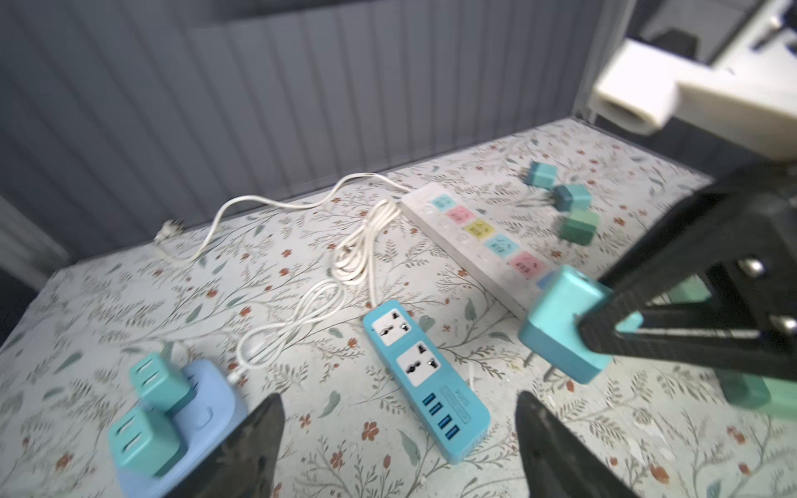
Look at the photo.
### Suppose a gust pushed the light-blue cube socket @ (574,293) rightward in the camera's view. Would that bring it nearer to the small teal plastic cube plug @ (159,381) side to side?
no

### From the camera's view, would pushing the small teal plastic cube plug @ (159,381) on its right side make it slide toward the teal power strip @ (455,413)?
no

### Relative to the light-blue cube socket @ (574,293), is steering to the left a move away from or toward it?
away from

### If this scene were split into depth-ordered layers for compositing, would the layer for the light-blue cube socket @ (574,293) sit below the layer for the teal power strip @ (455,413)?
no

